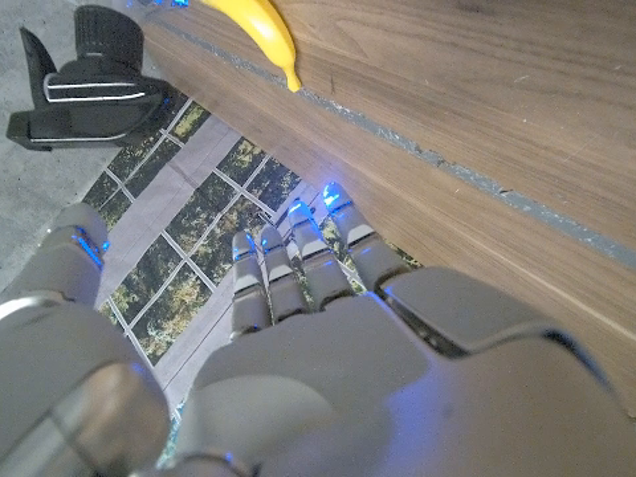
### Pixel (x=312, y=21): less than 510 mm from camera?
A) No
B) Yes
B)

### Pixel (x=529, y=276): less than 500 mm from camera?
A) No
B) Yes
B)

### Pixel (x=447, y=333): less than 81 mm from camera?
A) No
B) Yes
B)

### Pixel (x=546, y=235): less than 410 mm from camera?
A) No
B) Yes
B)

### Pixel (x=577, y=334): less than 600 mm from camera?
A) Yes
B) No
A)

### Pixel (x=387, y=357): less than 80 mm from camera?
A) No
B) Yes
B)

